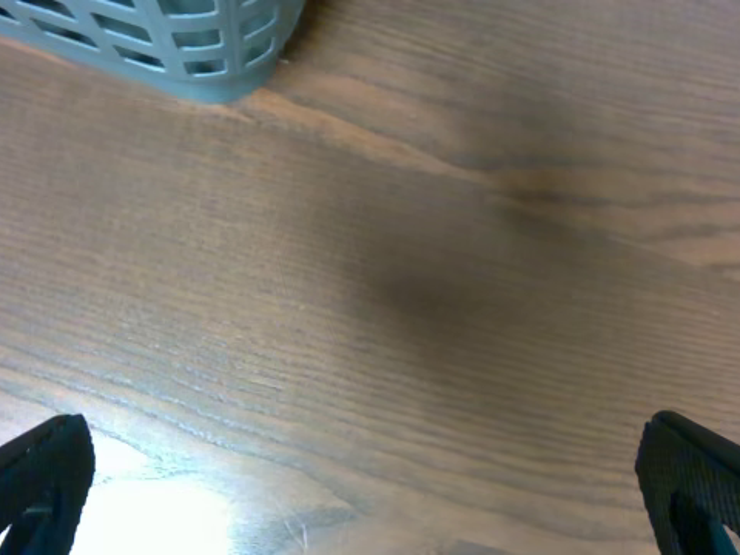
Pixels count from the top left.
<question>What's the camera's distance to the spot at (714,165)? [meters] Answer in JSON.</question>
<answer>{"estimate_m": 0.317}</answer>
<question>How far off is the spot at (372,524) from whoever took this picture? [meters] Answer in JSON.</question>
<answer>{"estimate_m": 0.246}</answer>
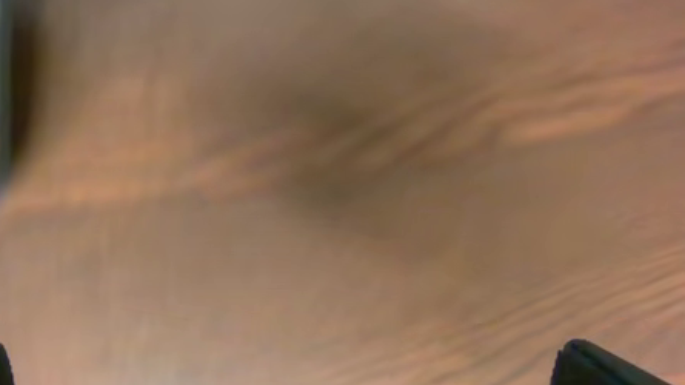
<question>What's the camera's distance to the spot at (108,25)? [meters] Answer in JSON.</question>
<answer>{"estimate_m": 0.387}</answer>
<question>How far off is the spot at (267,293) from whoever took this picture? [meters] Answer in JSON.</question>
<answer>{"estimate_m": 0.335}</answer>
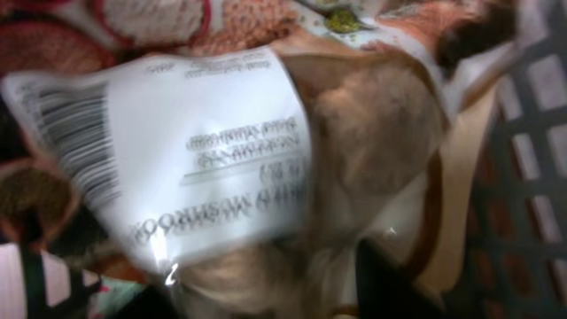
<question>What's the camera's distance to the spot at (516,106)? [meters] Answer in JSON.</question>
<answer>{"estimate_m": 0.165}</answer>
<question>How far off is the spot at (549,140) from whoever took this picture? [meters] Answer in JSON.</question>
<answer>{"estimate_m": 0.156}</answer>
